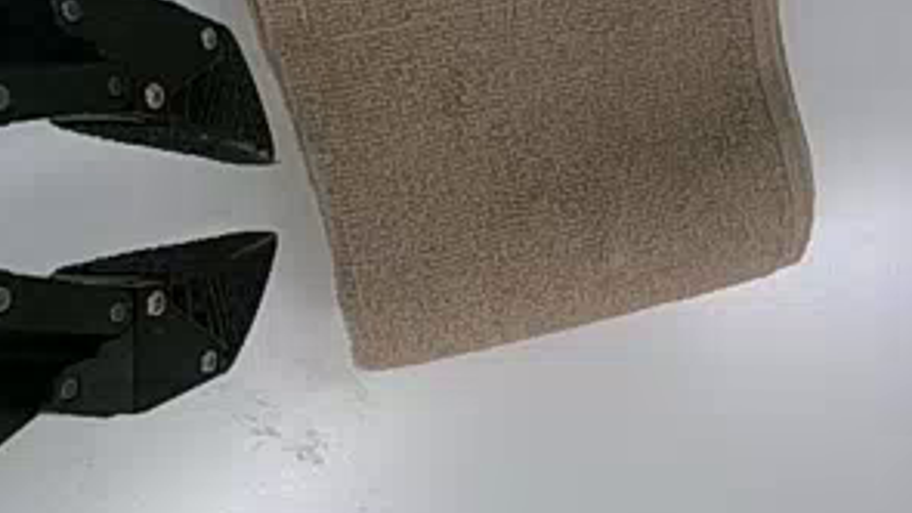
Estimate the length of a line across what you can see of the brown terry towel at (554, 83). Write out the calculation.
Real size ≈ 17.3 cm
Endpoints: (286, 98), (786, 71)
Size in pixels = √((786 - 286)² + (98 - 71)²) = 501 px
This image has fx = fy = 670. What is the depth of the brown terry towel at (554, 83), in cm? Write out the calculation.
Distance from the camera = focal length · real size / size in pixels = 670 · 17.3 / 501 = 23.1 cm
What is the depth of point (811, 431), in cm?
34.7
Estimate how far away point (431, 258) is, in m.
0.223
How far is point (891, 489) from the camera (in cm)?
37.6
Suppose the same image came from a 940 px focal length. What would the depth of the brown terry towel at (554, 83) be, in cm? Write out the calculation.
Distance from the camera = focal length · real size / size in pixels = 940 · 17.3 / 501 = 32.5 cm
